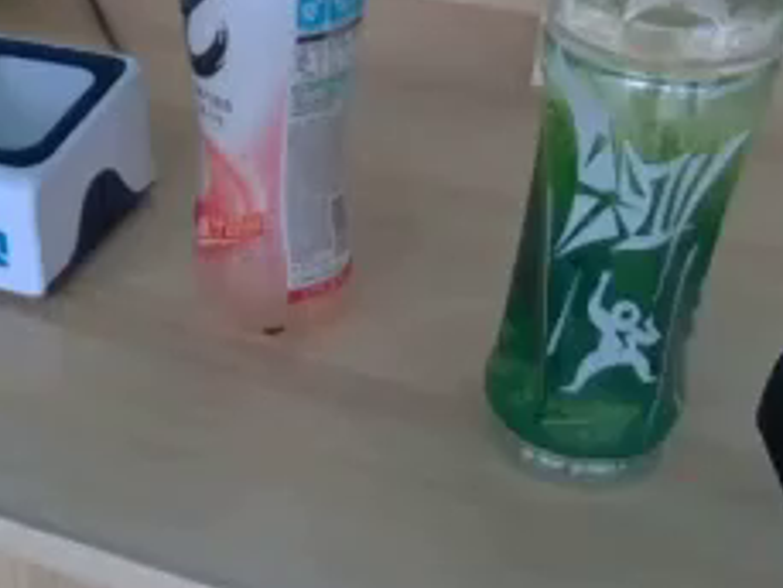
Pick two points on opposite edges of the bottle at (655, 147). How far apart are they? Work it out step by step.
Real size ≈ 5.8 cm
Endpoints: (542, 128), (744, 163)
Size in pixels = √((744 - 542)² + (163 - 128)²) = 205 px
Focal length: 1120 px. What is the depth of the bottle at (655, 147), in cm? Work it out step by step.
Distance from the camera = focal length × real size / size in pixels = 1120 × 5.8 / 205 = 31.7 cm
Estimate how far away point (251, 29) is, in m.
0.375
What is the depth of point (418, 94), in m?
0.633
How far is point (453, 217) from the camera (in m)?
0.539
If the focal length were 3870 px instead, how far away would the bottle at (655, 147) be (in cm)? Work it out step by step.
Distance from the camera = focal length × real size / size in pixels = 3870 × 5.8 / 205 = 109.5 cm
